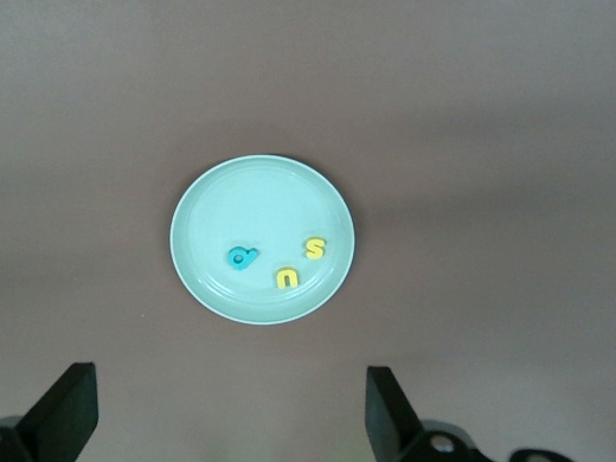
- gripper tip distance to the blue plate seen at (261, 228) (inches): 14
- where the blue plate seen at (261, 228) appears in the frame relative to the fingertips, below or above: above
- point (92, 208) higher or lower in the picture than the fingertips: higher
